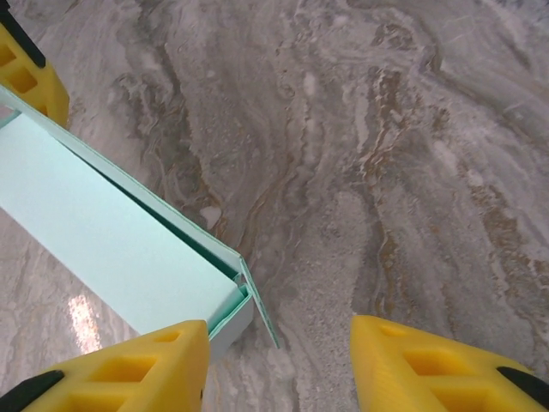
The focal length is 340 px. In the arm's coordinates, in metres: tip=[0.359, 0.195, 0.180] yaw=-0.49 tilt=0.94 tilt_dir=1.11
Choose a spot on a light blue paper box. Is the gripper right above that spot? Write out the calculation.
Light blue paper box: pixel (165, 274)
Going straight down, the gripper lands at: (290, 367)
Gap right in the picture ≈ -0.048 m
Gap up in the picture ≈ 0.029 m
Picture right, in the arm's axes = (cos(yaw), sin(yaw)) = (cos(-0.49), sin(-0.49)) = (0.882, -0.471)
Picture up, in the arm's axes = (-sin(yaw), cos(yaw)) = (0.471, 0.882)
Move = gap right * picture right + gap up * picture up = -0.048 * (0.882, -0.471) + 0.029 * (0.471, 0.882) = (-0.029, 0.048) m
Target = tip + move = (0.359, 0.195) + (-0.029, 0.048) = (0.330, 0.243) m
Distance to move = sqrt((-0.029)^2 + 0.048^2) = 0.056 m
Lined up (within 0.02 m)? 0.056 >= 0.02, so no
